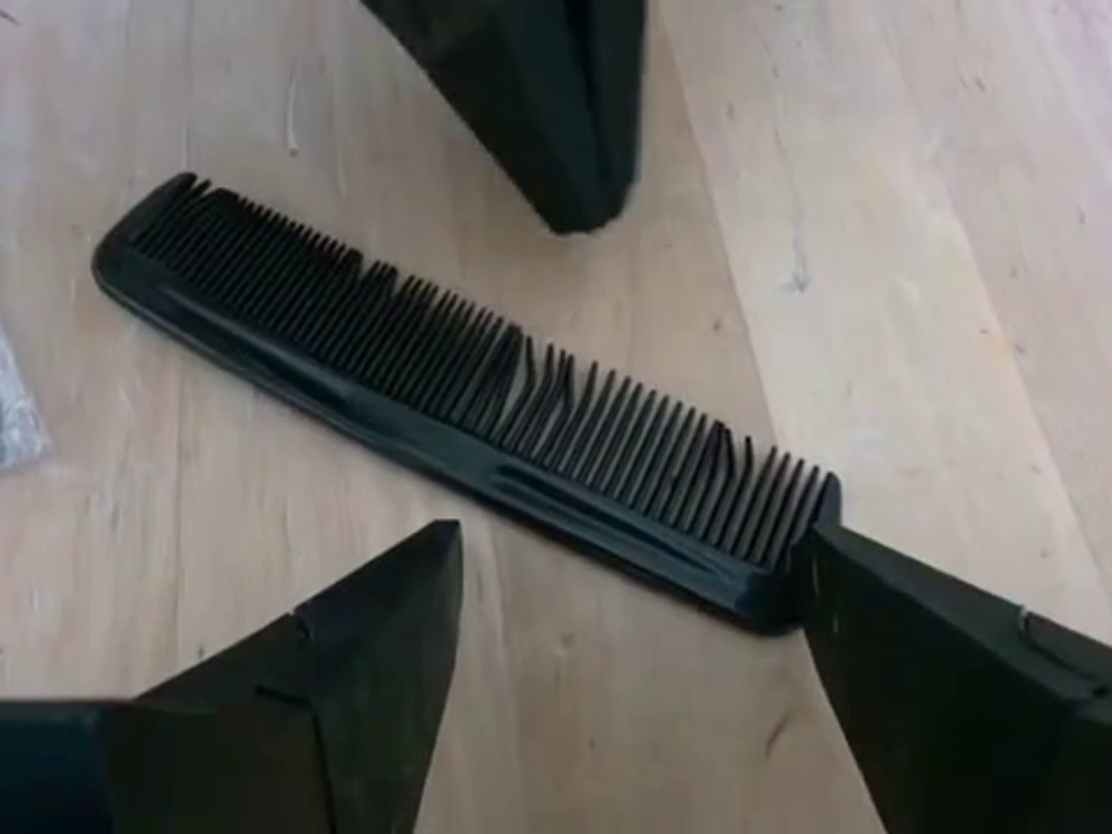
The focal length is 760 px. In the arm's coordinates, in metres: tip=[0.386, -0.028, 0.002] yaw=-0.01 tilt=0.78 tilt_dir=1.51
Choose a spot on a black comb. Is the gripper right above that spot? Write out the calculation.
Black comb: pixel (459, 394)
Where the gripper would land: (625, 556)
Offset right in the picture ≈ -0.026 m
Offset up in the picture ≈ 0.026 m
Picture right, in the arm's axes = (cos(yaw), sin(yaw)) = (cos(-0.01), sin(-0.01)) = (1.000, -0.010)
Picture up, in the arm's axes = (-sin(yaw), cos(yaw)) = (0.010, 1.000)
Move = offset right * picture right + offset up * picture up = -0.026 * (1.000, -0.010) + 0.026 * (0.010, 1.000) = (-0.026, 0.026) m
New position = tip + move = (0.386, -0.028) + (-0.026, 0.026) = (0.360, -0.002) m
Distance to move = sqrt((-0.026)^2 + 0.026^2) = 0.037 m
Lined up (within 0.02 m)? 0.037 >= 0.02, so no
